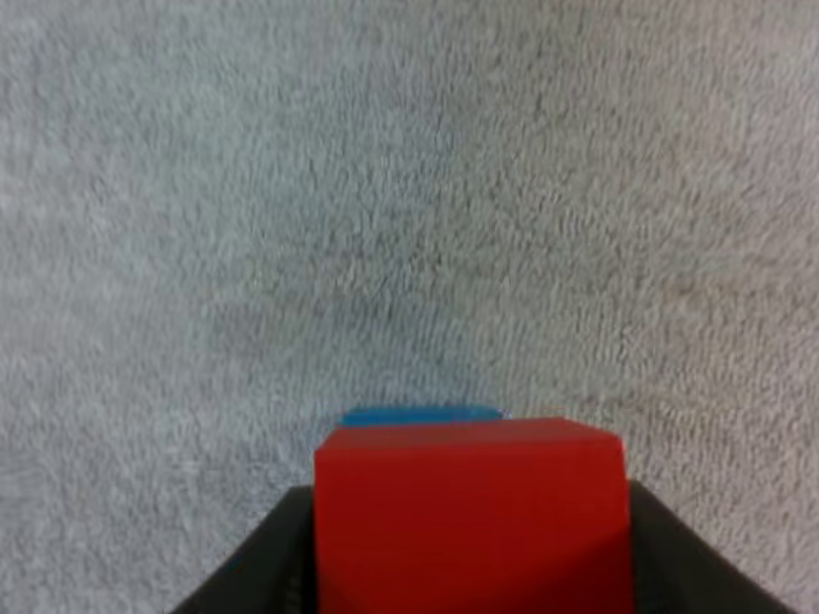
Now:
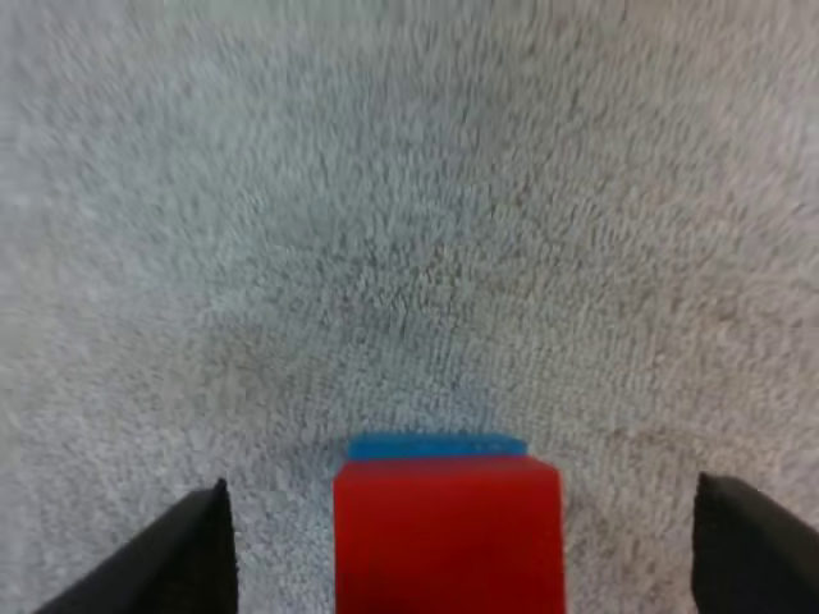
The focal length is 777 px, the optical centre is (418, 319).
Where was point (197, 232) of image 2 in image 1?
[200, 234]
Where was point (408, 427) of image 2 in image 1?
[398, 402]
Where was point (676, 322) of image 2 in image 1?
[640, 297]
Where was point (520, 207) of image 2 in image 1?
[493, 200]
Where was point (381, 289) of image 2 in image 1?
[369, 278]
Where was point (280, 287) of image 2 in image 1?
[276, 280]
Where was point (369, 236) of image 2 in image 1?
[356, 231]
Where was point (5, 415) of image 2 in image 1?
[29, 405]
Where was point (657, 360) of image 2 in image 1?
[623, 331]
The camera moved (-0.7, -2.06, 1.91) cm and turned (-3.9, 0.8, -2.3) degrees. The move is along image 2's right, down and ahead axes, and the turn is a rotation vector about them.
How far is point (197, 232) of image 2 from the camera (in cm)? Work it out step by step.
Same point in image 1: (200, 234)
Lens distortion: small
Without the rotation = (200, 234) rotated by (3.9, -0.8, 2.3) degrees = (191, 170)
Disparity in y = 170 - 232 = -62 px
Pixels from centre = 170 - 319 = -149 px
Depth = (focal length * move down - pixels from centre * move ahead) / disparity = (777 * (-2.06) - (-149) * 1.91) / (-62) = (-1600.62 - (-284.59)) / (-62) = -1316.03 / (-62) = 21.2 cm
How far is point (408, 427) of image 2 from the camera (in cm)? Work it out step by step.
Same point in image 1: (398, 402)
Lens distortion: small
Without the rotation = (398, 402) rotated by (3.9, -0.8, 2.3) degrees = (385, 348)
Disparity in y = 348 - 427 = -79 px
Pixels from centre = 348 - 319 = 29 px
Depth = (focal length * move down - pixels from centre * move ahead) / disparity = (777 * (-2.06) - 29 * 1.91) / (-79) = (-1600.62 - 55.39) / (-79) = -1656.01 / (-79) = 21.0 cm
